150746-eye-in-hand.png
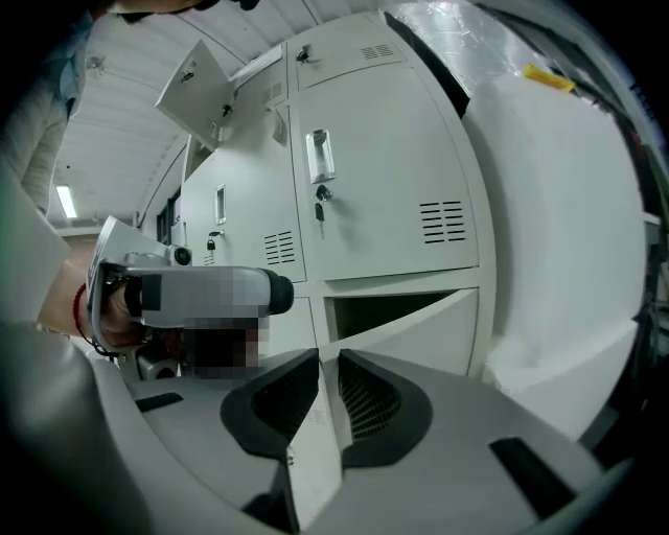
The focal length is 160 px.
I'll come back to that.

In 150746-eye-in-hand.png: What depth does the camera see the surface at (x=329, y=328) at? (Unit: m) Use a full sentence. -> The distance from the camera to the surface at (x=329, y=328) comes out to 0.302 m.
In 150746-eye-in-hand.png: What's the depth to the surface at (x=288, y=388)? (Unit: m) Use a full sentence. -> Relative to the camera, the surface at (x=288, y=388) sits at a depth of 0.072 m.
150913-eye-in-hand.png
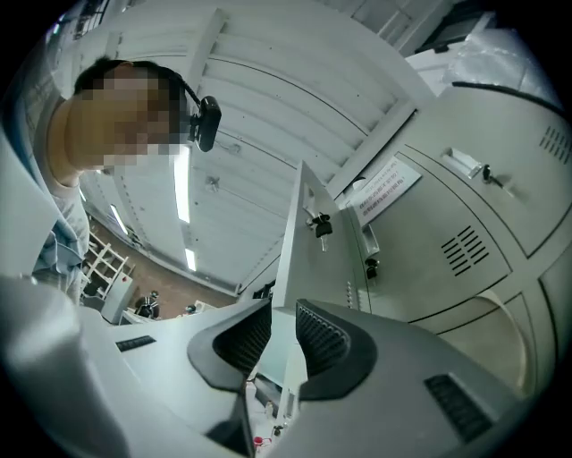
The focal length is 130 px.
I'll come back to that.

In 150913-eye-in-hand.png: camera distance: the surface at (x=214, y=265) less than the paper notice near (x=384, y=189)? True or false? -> false
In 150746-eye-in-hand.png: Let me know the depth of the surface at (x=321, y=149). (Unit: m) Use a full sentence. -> The surface at (x=321, y=149) lies at roughly 0.236 m from the camera.
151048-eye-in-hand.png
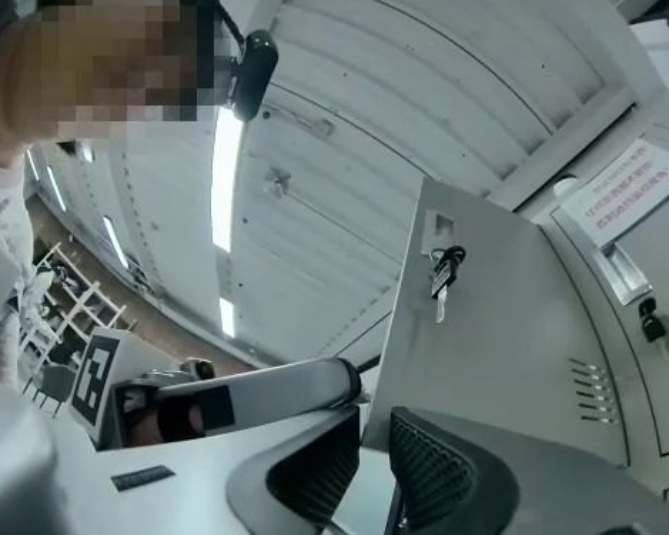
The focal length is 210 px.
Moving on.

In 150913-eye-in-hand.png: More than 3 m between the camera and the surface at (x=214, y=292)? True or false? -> true
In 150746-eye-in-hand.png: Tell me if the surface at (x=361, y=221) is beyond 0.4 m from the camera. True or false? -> false
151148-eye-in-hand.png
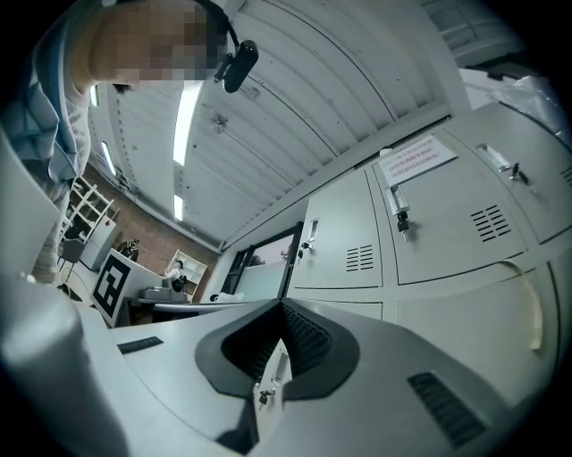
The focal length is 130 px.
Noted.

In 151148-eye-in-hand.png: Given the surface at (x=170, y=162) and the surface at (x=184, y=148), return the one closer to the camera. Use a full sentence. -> Checking the surface at (x=170, y=162) against the surface at (x=184, y=148), the one with less depth is the surface at (x=184, y=148).
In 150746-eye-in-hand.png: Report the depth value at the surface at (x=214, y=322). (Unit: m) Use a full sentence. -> The range from the camera to the surface at (x=214, y=322) is 0.065 m.
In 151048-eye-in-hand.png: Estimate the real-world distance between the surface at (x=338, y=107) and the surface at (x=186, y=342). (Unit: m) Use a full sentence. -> The vector from the surface at (x=338, y=107) to the surface at (x=186, y=342) has a length of 4.768 m.
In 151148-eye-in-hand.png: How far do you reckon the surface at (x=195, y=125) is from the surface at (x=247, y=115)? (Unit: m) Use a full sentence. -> Between the surface at (x=195, y=125) and the surface at (x=247, y=115), the distance is 0.792 m.
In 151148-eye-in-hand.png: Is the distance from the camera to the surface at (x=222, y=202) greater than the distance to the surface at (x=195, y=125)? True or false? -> true
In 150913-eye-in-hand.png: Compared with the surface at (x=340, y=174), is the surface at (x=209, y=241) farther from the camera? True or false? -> true
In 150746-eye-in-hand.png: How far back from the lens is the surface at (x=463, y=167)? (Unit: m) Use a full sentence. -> Along the camera's viewing axis, the surface at (x=463, y=167) is 0.174 m out.
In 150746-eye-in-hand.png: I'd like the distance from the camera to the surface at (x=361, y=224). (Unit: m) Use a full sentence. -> The surface at (x=361, y=224) is at a depth of 0.235 m.
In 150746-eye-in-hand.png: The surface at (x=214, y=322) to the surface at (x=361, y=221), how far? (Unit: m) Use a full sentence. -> The distance from the surface at (x=214, y=322) to the surface at (x=361, y=221) is 0.224 m.
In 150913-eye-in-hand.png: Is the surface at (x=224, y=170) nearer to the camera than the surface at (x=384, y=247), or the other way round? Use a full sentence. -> Comparing the surface at (x=384, y=247) and the surface at (x=224, y=170), the smaller distance from the camera belongs to the surface at (x=384, y=247).
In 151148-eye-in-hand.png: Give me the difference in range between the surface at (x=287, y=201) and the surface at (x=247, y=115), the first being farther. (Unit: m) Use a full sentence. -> From the camera, the surface at (x=287, y=201) is more distant than the surface at (x=247, y=115) by 0.813 m.
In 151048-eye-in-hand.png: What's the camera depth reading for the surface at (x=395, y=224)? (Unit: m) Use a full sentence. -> The estimated depth of the surface at (x=395, y=224) from the camera is 1.627 m.
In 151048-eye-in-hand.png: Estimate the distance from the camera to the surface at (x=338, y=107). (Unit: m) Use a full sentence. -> The estimated depth of the surface at (x=338, y=107) from the camera is 1.260 m.
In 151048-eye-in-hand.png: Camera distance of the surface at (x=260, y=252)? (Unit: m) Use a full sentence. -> The surface at (x=260, y=252) is at a depth of 2.379 m.
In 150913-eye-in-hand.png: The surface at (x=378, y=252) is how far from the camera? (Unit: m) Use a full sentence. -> From the lens, the surface at (x=378, y=252) is about 0.280 m away.
